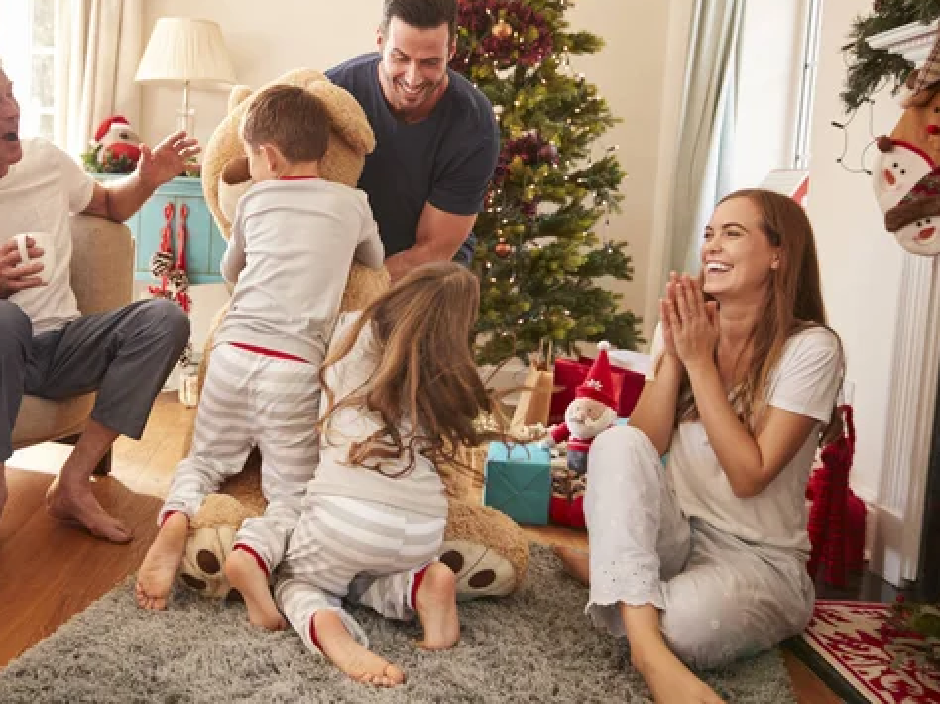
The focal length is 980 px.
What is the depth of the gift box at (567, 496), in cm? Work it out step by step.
Opposite edges: (569, 462), (569, 528)
Actual size ≈ 16.9 cm
Size in pixels = 528 - 462 = 66 px
Distance = focal length · actual size / size in pixels = 980 · 16.9 / 66 = 250.9 cm
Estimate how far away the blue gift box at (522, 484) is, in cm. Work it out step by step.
Opposite edges: (518, 443), (518, 523)
Actual size ≈ 20.1 cm
Size in pixels = 523 - 443 = 80 px
Distance = focal length · actual size / size in pixels = 980 · 20.1 / 80 = 246.2 cm
